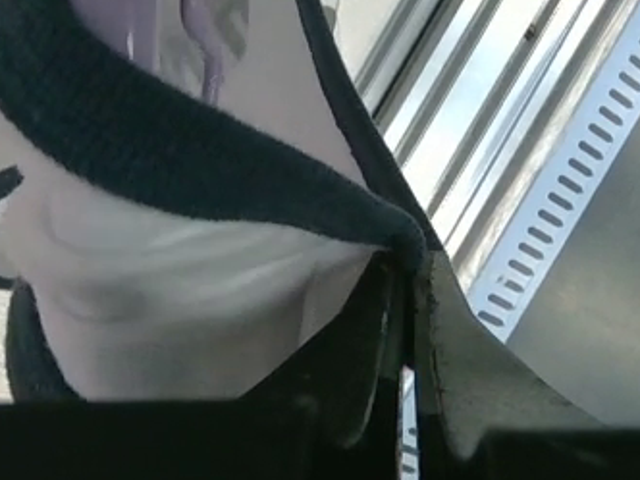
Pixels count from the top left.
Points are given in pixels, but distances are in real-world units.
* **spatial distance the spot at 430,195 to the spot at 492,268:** 5.9 cm.
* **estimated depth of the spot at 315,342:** 9.9 cm.
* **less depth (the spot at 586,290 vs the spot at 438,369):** The spot at 438,369.
